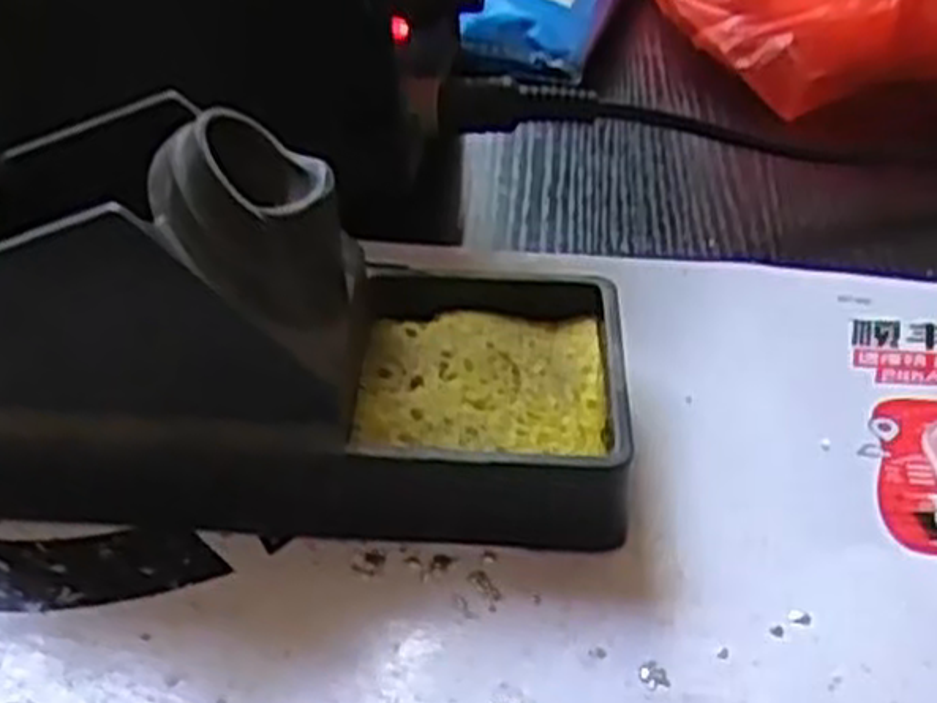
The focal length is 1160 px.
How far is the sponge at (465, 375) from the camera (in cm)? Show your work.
Endpoints: (359, 381), (607, 392)
Real size: about 5.9 cm
Size in the image = sqrt((607 - 359)^2 + (392 - 381)^2) = 248 px
Distance from the camera = focal length * real size / size in the image = 1160 * 5.9 / 248 = 27.6 cm
